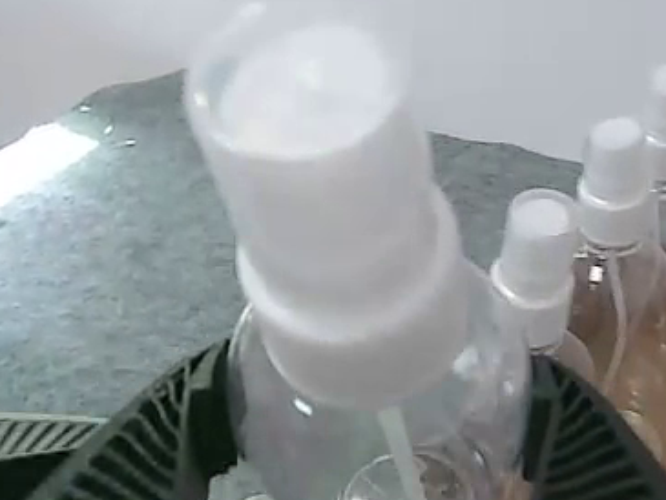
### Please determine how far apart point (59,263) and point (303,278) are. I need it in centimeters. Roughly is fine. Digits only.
49

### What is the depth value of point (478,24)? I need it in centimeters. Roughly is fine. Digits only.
61

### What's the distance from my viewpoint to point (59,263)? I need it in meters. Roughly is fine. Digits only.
0.54

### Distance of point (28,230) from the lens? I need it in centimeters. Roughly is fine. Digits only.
58

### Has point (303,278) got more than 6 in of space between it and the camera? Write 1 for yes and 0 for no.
0

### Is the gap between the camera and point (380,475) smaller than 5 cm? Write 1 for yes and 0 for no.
0

